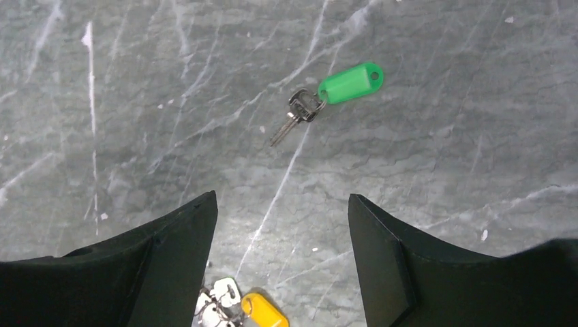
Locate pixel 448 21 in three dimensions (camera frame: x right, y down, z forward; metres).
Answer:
(0.109, -0.100, 0.207)

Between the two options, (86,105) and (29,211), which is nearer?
(86,105)

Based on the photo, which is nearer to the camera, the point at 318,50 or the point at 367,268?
the point at 367,268

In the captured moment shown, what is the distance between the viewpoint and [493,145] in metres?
0.21

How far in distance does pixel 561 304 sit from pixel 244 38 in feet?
0.79

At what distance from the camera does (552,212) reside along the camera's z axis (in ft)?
0.69

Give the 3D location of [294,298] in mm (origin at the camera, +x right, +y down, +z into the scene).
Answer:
(0, 117, 254)

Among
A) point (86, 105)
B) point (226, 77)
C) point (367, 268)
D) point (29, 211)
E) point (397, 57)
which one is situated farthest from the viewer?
point (29, 211)

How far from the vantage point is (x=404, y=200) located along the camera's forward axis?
8.96 inches

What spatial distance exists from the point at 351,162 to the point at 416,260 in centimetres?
16.8

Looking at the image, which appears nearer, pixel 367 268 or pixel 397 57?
pixel 367 268

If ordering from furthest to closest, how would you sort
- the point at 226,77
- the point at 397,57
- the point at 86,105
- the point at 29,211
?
1. the point at 29,211
2. the point at 86,105
3. the point at 226,77
4. the point at 397,57

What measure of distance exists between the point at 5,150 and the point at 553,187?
47.9 centimetres

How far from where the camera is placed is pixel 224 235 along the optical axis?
0.848ft

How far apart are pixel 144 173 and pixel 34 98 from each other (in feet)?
0.43

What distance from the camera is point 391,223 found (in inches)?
3.85

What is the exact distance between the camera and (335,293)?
0.25 metres

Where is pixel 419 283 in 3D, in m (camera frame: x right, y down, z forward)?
(0.028, 0.027, 0.066)

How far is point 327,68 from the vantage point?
22.6 centimetres

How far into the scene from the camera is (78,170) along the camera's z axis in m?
0.28

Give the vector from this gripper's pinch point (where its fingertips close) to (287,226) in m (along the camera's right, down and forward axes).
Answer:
(0.000, 0.035, 0.098)

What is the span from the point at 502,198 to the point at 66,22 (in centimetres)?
39.0

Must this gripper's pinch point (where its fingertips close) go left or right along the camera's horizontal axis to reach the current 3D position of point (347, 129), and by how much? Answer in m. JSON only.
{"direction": "right", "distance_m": 0.047}

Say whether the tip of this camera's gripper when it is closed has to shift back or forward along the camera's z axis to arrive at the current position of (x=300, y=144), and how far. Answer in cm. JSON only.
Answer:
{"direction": "forward", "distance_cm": 8.8}

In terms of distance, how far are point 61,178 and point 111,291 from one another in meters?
0.29

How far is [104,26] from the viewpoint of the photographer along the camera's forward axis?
25.5 centimetres

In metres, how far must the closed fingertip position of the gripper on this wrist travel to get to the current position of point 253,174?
0.10
